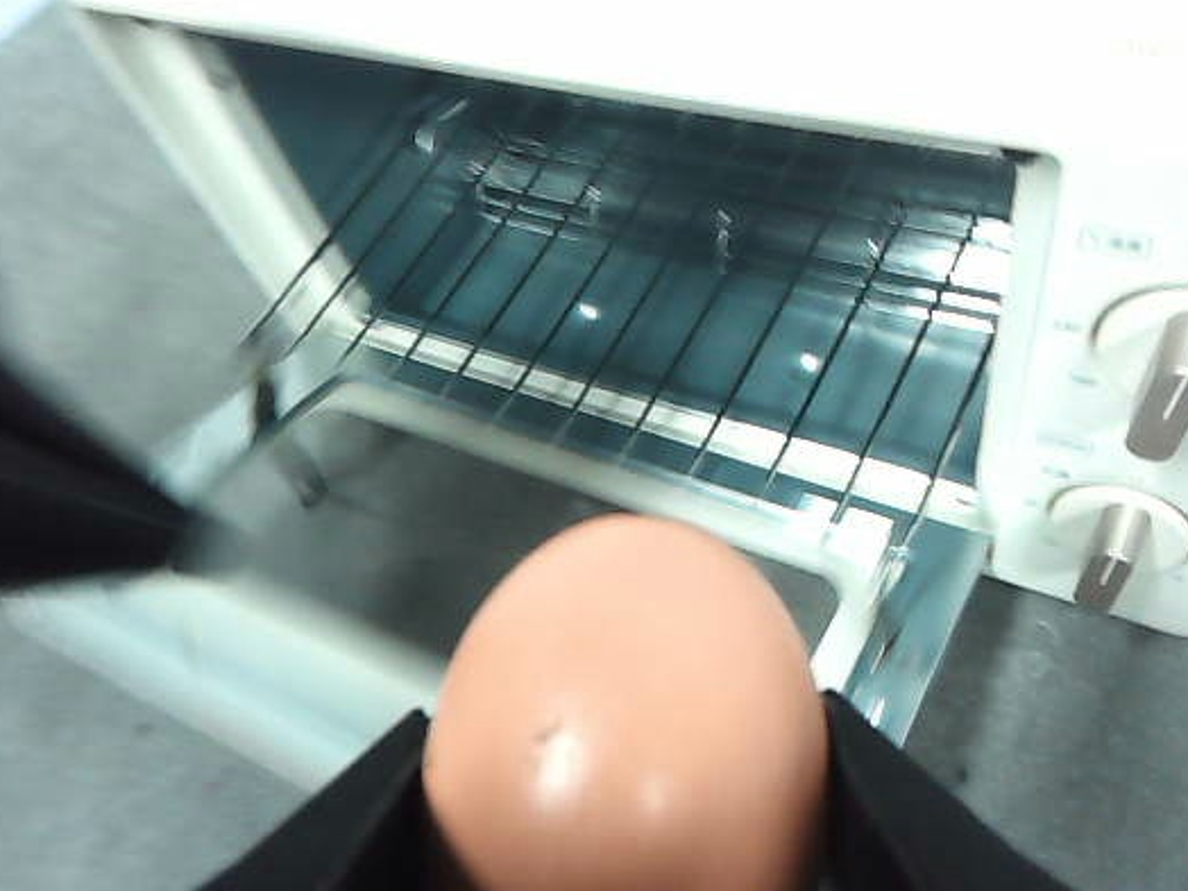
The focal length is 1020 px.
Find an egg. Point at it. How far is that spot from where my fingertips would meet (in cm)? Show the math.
Where the fingertips would meet: at (627, 734), depth ≈ 12.3 cm
Egg: at (629, 742), depth ≈ 8.9 cm
Forward = object depth − fingertip depth = 8.9 − 12.3 = -3.4 cm
Right of the fingertips ≈ 0.0 cm
Down from the fingertips ≈ -0.8 cm
Distance = √(forward² + right² + down²) = √((-3.4)² + 0.0² + (-0.8)²) = 3.5 cm
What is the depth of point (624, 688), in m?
0.091
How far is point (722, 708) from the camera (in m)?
0.092
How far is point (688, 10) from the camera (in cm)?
23.7
